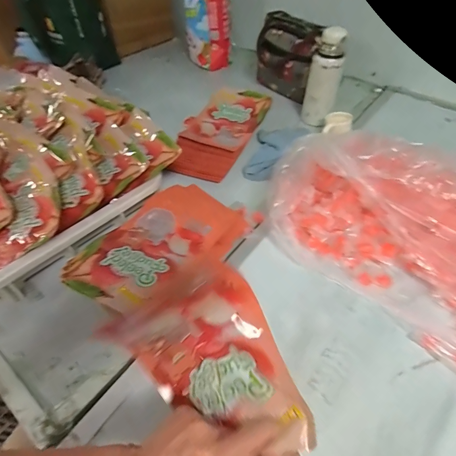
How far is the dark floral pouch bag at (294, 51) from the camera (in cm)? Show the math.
Edge pixels: (296, 16), (274, 91)
Real span ≈ 22.2 cm
Span in pixels = √((296 - 274)² + (91 - 16)²) = 78 px
Focal length ≈ 300 px
Distance = focal length × real span / span in pixels = 300 × 22.2 / 78 = 85.4 cm
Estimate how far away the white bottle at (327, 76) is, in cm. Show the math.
Edge pixels: (337, 26), (314, 126)
Real span ≈ 25.4 cm
Span in pixels = √((337 - 314)² + (126 - 26)²) = 103 px
Distance = focal length × real span / span in pixels = 300 × 25.4 / 103 = 74.0 cm
